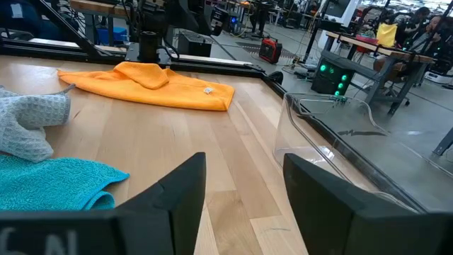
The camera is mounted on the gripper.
* **the teal towel at pixel (60, 183) range from camera:** 10.0 inches
* **end effector approach offset of the grey towel at pixel (30, 112):** 6.8 inches
* **jaw alignment to the teal towel at pixel (60, 183):** 7.7 inches left and 3.6 inches down
* **the grey towel at pixel (30, 112) left/right of gripper:** Left
